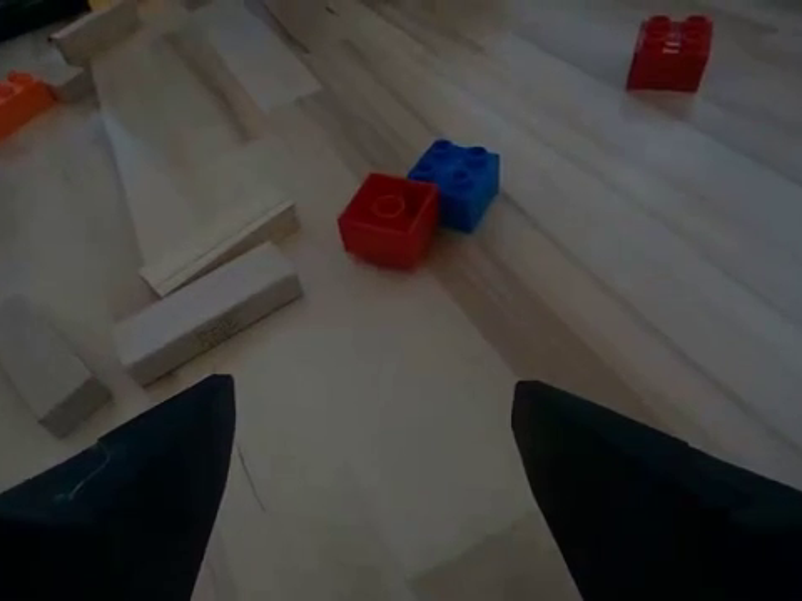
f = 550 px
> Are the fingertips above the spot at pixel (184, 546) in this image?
Yes.
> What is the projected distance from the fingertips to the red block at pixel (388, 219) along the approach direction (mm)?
I'd say 121 mm.
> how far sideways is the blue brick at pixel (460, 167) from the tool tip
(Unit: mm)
That's 45 mm right.
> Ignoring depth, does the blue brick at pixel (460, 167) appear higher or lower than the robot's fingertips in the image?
In the image, the blue brick at pixel (460, 167) appears higher than the robot's fingertips.
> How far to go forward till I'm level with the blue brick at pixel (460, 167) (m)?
0.140 m ahead.
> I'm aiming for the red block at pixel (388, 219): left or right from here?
The red block at pixel (388, 219)? right.
